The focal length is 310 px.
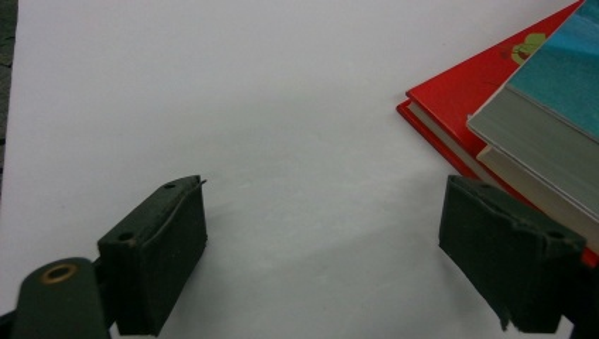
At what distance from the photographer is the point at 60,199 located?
10.5 centimetres

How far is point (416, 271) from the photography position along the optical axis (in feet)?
0.337

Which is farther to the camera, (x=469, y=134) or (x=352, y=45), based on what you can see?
(x=352, y=45)

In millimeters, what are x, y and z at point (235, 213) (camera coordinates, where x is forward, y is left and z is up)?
(108, 23, -16)

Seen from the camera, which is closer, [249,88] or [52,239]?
[52,239]

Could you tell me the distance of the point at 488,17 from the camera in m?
0.177

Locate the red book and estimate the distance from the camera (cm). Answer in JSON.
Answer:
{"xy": [466, 99], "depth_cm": 12.7}

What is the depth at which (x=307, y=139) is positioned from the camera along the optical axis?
0.126 m

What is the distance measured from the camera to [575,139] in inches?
3.09

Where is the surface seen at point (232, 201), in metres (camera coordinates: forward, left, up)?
(0.110, 0.024, -0.011)

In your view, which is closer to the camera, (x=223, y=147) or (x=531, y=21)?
(x=223, y=147)

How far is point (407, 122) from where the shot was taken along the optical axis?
0.134m

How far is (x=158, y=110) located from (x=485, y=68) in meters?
0.145

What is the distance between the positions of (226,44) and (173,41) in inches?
1.01

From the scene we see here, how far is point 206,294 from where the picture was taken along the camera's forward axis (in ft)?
0.311

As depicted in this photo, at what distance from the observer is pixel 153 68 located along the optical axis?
13.8cm

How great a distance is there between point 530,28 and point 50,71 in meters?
0.229

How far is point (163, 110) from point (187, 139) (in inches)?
0.73
